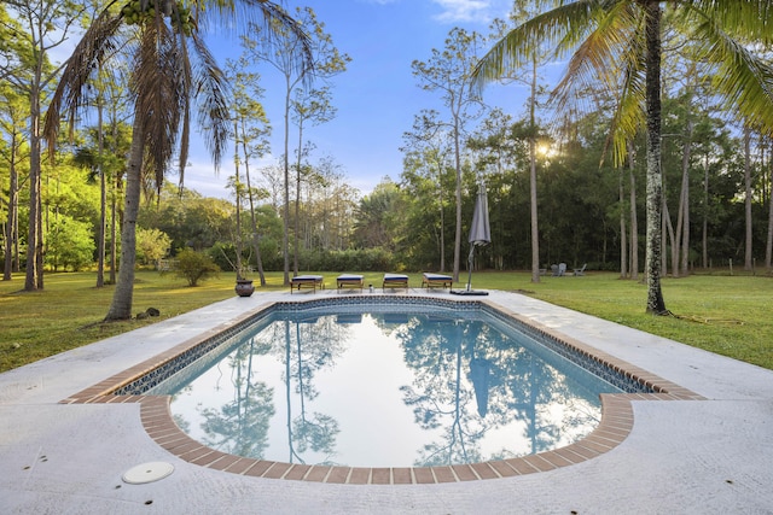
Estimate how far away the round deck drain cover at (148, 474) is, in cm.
234.0
